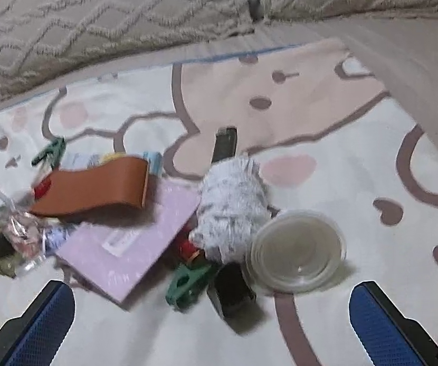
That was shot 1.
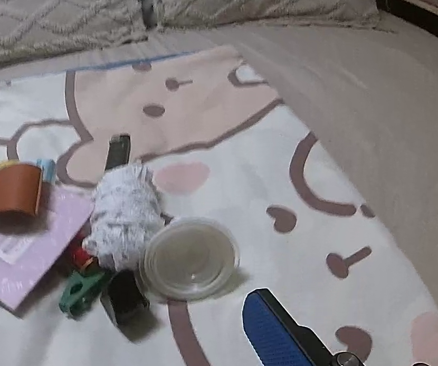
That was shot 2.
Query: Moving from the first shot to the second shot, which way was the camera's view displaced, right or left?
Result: right
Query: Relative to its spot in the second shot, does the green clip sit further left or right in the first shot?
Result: right
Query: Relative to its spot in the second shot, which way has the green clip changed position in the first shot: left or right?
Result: right
